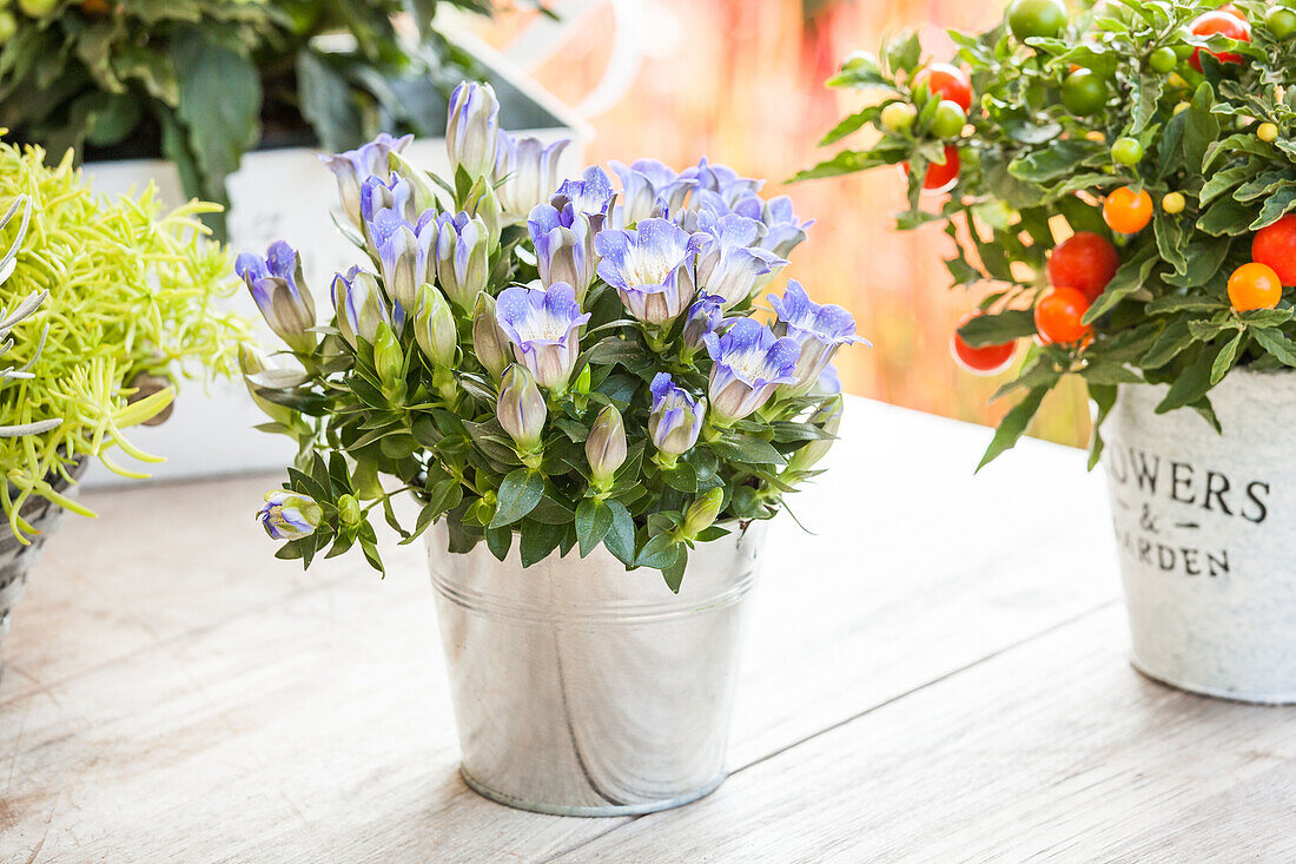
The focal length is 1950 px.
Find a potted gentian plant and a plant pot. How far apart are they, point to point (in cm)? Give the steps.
Potted gentian plant: pixel (560, 442), depth ≈ 69.7 cm
Plant pot: pixel (594, 673), depth ≈ 74.4 cm
Offset across the image ≈ 8.9 cm
Depth offset = 74.4 − 69.7 = 4.7 cm
Straight-line distance = √(offset across the image² + depth offset²) = √(8.9² + 4.7²) = 10.1 cm
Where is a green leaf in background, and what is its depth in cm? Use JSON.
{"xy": [216, 105], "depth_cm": 108.0}
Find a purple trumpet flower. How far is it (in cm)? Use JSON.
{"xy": [282, 294], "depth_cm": 73.6}
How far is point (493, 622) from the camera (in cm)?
74.7
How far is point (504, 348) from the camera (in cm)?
69.2
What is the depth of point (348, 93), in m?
1.163
